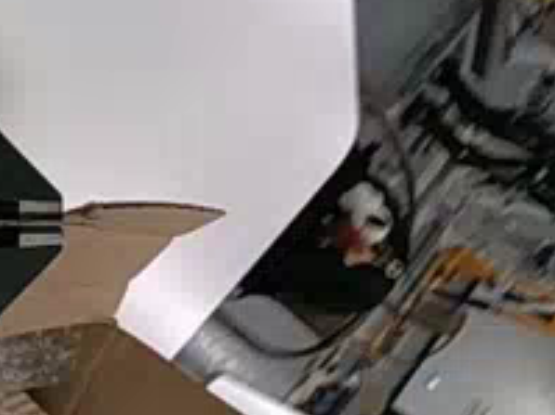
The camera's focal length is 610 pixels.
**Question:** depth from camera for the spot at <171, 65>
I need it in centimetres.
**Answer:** about 38.0 cm

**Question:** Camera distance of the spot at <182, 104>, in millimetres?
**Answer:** about 403 mm

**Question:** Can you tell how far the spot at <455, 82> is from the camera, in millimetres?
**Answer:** about 2857 mm

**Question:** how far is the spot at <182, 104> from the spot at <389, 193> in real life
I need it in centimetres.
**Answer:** about 82.3 cm

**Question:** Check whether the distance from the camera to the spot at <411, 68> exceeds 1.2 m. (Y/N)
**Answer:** Y

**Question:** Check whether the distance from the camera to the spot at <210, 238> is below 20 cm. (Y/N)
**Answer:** N

